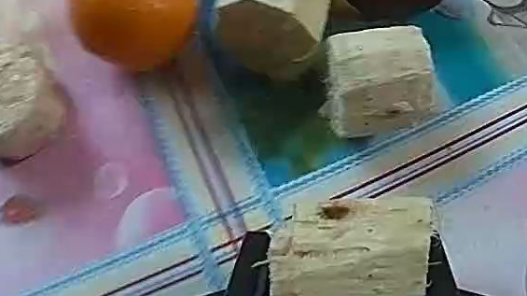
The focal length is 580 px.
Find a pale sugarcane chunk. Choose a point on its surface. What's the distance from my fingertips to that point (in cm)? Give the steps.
Where the fingertips would meet: at (340, 248), depth ≈ 13.1 cm
Pale sugarcane chunk: at (345, 261), depth ≈ 9.8 cm
Forward = object depth - fingertip depth = 9.8 - 13.1 = -3.3 cm
Right of the fingertips ≈ 0.1 cm
Down from the fingertips ≈ -0.6 cm
Distance = sqrt(forward^2 + right^2 + down^2) = sqrt((-3.3)^2 + 0.1^2 + (-0.6)^2) = 3.4 cm
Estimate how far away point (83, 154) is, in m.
0.146
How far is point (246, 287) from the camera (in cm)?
9.8
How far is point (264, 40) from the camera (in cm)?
14.8
